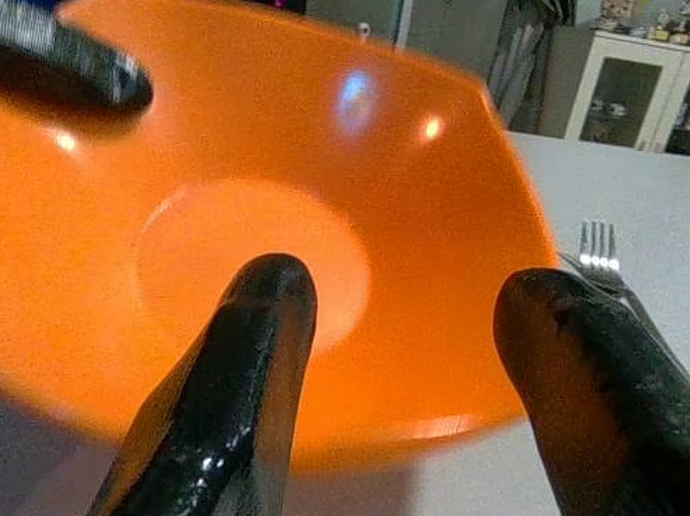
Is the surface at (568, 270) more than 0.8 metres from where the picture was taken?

No.

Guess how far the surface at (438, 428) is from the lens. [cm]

13.0 centimetres.

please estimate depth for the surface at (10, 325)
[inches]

5.4 inches.

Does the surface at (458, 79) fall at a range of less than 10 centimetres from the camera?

No.

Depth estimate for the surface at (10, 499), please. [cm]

14.9 centimetres.

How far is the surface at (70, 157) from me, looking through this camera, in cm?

19.4 centimetres.

